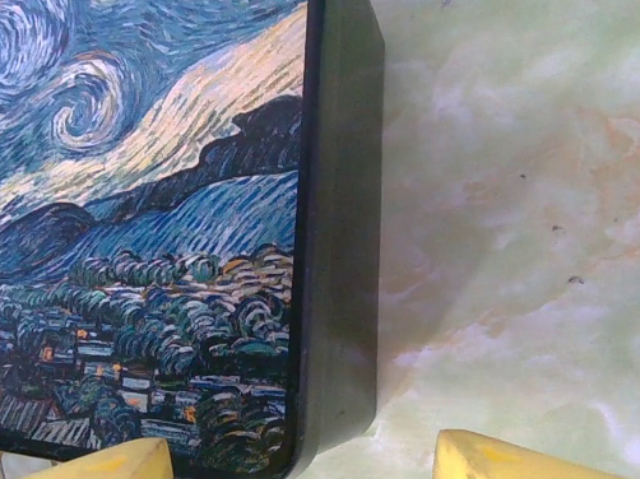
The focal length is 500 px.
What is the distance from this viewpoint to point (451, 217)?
19.2 cm

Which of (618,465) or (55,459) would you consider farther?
(618,465)

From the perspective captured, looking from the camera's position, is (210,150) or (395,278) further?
(395,278)

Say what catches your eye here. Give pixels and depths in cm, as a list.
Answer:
- painted box [111, 213]: 13.7 cm

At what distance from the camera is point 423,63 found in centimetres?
21.1

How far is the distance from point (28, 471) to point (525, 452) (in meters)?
0.244

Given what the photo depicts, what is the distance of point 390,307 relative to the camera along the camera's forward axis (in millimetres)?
192

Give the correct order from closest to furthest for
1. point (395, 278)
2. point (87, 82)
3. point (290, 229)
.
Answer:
point (290, 229)
point (87, 82)
point (395, 278)

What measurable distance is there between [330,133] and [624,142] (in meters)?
0.114

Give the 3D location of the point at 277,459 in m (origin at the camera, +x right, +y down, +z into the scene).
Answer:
(-0.009, 0.048, 0.106)

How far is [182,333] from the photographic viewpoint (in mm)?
121

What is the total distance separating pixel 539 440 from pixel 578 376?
2.5cm

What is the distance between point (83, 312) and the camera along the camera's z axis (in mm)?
133

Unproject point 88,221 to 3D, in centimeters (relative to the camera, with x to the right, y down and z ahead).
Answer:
(-6.7, -0.5, 14.0)

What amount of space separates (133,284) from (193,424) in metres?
0.040

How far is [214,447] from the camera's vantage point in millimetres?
111

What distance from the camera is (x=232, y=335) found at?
0.116 m

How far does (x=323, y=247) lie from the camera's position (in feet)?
0.403
